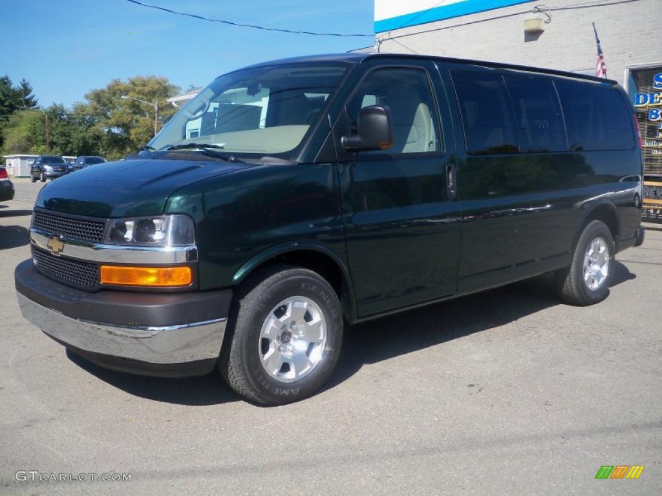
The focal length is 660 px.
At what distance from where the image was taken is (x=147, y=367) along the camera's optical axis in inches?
140

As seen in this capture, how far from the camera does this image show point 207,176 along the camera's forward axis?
12.0 ft

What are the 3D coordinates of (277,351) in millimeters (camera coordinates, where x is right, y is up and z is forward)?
(-316, -615, 3912)

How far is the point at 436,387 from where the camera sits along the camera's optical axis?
168 inches

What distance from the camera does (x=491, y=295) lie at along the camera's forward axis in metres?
6.93

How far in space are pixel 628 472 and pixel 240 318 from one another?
83.4 inches

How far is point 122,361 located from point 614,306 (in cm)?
485

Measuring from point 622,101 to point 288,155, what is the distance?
448cm

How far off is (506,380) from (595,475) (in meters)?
1.27

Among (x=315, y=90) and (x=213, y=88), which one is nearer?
(x=315, y=90)

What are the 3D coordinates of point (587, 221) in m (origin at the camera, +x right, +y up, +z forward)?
(2.45, 0.26, 6.29)

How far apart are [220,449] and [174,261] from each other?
3.27 ft

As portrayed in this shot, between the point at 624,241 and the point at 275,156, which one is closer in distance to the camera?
the point at 275,156

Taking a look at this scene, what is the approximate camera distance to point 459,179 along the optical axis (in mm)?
4781

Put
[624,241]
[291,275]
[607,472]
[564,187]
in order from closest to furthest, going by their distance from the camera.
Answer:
[607,472], [291,275], [564,187], [624,241]

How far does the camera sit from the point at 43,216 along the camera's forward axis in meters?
4.17

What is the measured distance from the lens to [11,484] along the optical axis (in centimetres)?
304

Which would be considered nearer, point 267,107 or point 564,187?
point 267,107

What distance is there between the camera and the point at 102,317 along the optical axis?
138 inches

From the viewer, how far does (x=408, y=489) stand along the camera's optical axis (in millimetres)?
3010

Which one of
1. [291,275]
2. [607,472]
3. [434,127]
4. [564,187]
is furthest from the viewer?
[564,187]

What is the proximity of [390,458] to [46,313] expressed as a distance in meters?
2.17

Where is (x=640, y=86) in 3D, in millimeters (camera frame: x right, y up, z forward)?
(7044, 3680, 15008)
